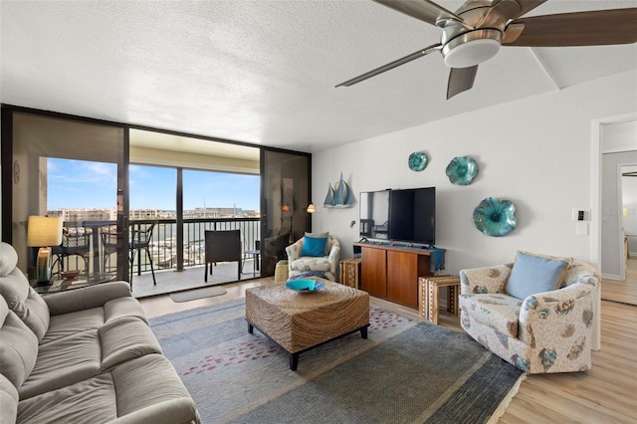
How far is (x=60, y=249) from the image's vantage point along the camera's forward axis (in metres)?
3.23

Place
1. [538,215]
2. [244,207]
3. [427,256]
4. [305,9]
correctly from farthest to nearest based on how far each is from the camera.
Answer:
[244,207] → [427,256] → [538,215] → [305,9]

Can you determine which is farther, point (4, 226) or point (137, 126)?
point (137, 126)

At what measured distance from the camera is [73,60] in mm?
2061

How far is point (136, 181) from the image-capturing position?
17.0 feet

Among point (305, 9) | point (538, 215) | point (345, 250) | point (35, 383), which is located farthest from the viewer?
point (345, 250)

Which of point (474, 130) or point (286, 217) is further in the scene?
point (286, 217)

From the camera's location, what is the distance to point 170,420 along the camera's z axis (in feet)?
3.02

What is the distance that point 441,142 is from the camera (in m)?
3.51

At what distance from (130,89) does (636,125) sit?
21.5 feet

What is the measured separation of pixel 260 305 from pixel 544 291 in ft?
7.68

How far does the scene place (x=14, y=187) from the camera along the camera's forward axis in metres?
2.98

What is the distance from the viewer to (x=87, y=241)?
345cm

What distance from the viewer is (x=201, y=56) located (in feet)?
6.63

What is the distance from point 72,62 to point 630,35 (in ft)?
11.0

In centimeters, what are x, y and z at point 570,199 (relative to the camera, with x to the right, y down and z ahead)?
(235, -12, 260)

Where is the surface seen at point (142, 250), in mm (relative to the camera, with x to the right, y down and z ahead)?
(-3356, 732, 5336)

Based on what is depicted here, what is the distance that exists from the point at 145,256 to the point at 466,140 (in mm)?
5803

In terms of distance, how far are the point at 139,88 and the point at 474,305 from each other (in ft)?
11.5

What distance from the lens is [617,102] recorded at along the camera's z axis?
236cm

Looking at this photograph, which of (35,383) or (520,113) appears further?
(520,113)

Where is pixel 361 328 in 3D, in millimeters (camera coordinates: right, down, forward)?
(389, 1051, 2510)

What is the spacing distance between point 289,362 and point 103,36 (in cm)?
258
